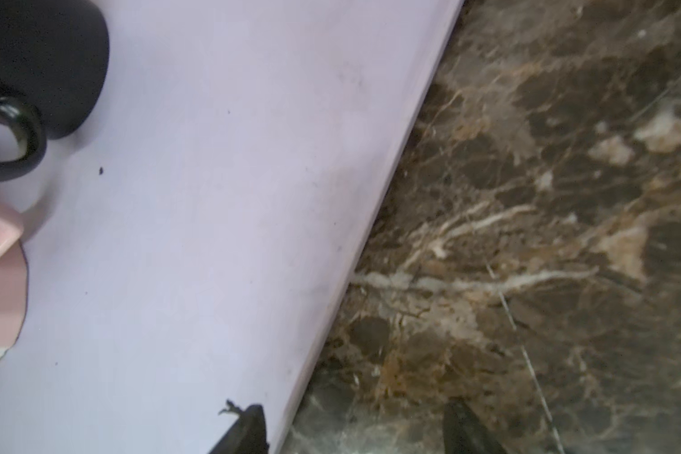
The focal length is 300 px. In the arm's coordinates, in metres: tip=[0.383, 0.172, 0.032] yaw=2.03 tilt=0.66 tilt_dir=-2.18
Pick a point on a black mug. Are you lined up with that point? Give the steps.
Black mug: pixel (17, 36)
Going straight down, the gripper lands at: (371, 397)
Error right in the picture ≈ -0.162 m
Error up in the picture ≈ 0.149 m
Picture right, in the arm's axes = (cos(yaw), sin(yaw)) = (cos(2.03), sin(2.03)) = (-0.443, 0.896)
Picture up, in the arm's axes = (-sin(yaw), cos(yaw)) = (-0.896, -0.443)
Move = error right × picture right + error up × picture up = -0.162 × (-0.443, 0.896) + 0.149 × (-0.896, -0.443) = (-0.062, -0.211) m
Target = tip + move = (0.383, 0.172) + (-0.062, -0.211) = (0.321, -0.039) m
Length of the move = √((-0.062)² + (-0.211)²) = 0.220 m
Lined up (within 0.02 m)? 0.220 ≥ 0.02, so no
